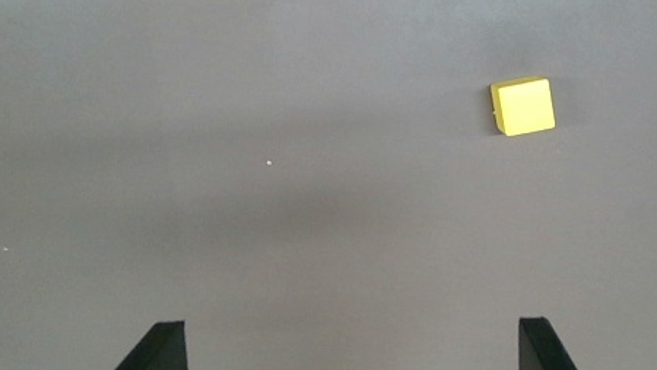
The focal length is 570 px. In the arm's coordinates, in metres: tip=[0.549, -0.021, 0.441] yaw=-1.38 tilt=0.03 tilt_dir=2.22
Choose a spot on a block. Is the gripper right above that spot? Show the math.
Block: pixel (524, 110)
Where the gripper would land: (388, 126)
Gap right in the image ~ 0.132 m
Gap up in the image ~ 0.020 m
Image right, in the arm's axes = (cos(yaw), sin(yaw)) = (cos(-1.38), sin(-1.38)) = (0.190, -0.982)
Image up, in the arm's axes = (-sin(yaw), cos(yaw)) = (0.982, 0.190)
Move = gap right * image right + gap up * image up = 0.132 * (0.190, -0.982) + 0.020 * (0.982, 0.190) = (0.045, -0.126) m
New position = tip + move = (0.549, -0.021) + (0.045, -0.126) = (0.594, -0.147) m
Distance to move = sqrt(0.045**2 + (-0.126)**2) = 0.134 m
Lined up (within 0.02 m)? 0.134 >= 0.02, so no
